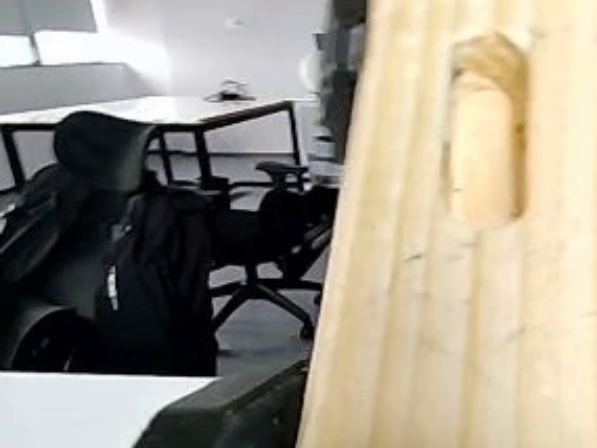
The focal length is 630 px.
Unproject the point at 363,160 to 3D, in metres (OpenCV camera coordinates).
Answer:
(0.009, -0.009, 0.088)

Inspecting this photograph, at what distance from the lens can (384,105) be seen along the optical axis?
91 millimetres

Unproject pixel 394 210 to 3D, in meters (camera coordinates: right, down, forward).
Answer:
(0.012, -0.002, 0.083)

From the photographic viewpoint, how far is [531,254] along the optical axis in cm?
7.5

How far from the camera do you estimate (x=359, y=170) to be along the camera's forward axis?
0.287 feet

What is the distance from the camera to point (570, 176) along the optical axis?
7.8cm

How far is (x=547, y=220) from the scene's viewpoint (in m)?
0.076

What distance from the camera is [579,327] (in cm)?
6.9

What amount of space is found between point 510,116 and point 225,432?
0.054m

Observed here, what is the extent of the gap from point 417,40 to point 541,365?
0.049 metres

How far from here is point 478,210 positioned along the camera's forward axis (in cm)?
8.0

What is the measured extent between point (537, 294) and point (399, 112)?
3.2 centimetres

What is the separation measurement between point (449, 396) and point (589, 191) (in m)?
0.032

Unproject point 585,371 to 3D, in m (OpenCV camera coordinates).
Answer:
(0.032, 0.016, 0.066)

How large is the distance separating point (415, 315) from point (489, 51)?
40mm

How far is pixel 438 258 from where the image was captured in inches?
3.07

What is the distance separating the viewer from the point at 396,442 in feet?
0.222
